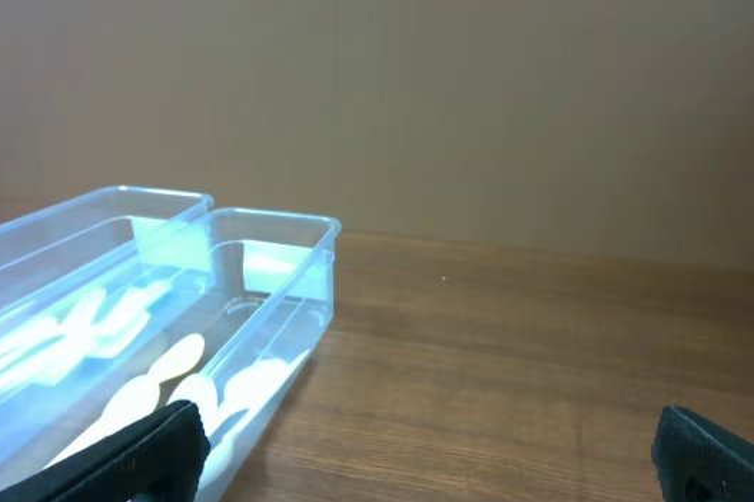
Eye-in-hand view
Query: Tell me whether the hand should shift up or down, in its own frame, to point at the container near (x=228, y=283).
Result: down
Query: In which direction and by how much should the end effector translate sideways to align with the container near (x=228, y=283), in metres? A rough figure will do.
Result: 0.21 m to the left
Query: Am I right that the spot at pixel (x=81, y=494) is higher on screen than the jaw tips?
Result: no
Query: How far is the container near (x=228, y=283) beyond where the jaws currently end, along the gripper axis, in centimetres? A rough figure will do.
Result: approximately 35 cm
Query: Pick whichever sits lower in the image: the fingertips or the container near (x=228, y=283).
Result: the fingertips
